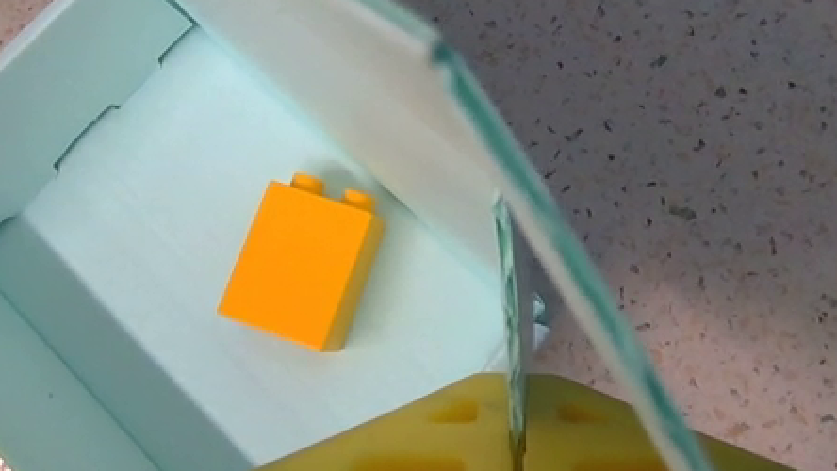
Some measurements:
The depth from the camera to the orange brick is 198 mm.
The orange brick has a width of 34 mm.
